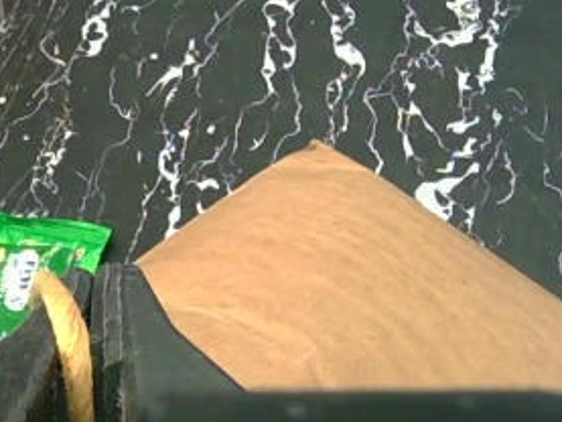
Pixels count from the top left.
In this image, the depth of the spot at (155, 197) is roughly 0.596 m.
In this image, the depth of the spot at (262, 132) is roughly 0.611 m.
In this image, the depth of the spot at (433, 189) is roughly 0.577 m.
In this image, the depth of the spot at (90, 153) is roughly 0.619 m.
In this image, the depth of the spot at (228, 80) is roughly 0.635 m.
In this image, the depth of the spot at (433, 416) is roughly 0.036 m.
